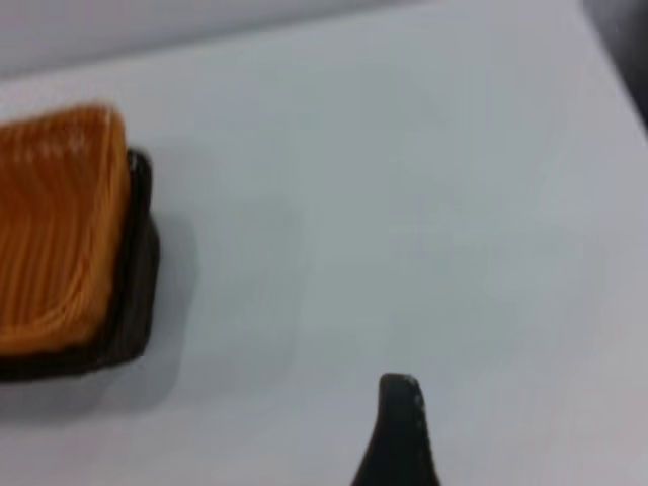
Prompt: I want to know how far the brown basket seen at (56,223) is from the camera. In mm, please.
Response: 591 mm

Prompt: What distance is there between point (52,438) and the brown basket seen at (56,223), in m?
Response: 0.203 m

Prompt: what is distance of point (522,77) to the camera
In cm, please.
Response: 62.0 cm

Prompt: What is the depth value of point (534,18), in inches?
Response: 26.0 in

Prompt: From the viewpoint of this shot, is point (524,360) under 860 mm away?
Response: yes

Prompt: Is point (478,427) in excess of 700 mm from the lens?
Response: no

